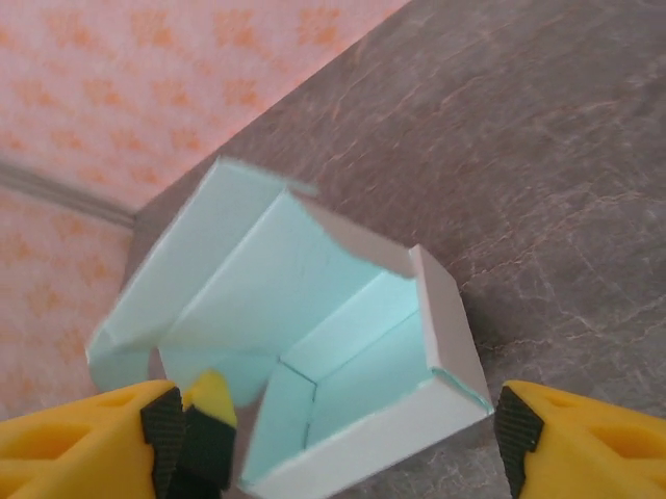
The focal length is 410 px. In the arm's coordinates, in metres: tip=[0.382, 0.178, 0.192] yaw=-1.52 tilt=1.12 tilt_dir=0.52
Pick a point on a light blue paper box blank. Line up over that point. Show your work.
Light blue paper box blank: at (262, 288)
Spot straight below the gripper: (570, 429)
Error right in the picture ≈ -0.124 m
Error up in the picture ≈ 0.079 m
Picture right, in the arm's axes = (cos(yaw), sin(yaw)) = (cos(-1.52), sin(-1.52)) = (0.051, -0.999)
Picture up, in the arm's axes = (-sin(yaw), cos(yaw)) = (0.999, 0.051)
Move = error right × picture right + error up × picture up = -0.124 × (0.051, -0.999) + 0.079 × (0.999, 0.051) = (0.073, 0.128) m
New position = tip + move = (0.382, 0.178) + (0.073, 0.128) = (0.455, 0.306) m
Length of the move = √(0.073² + 0.128²) = 0.147 m
Lined up to begin with (within 0.02 m)? 0.147 ≥ 0.02, so no
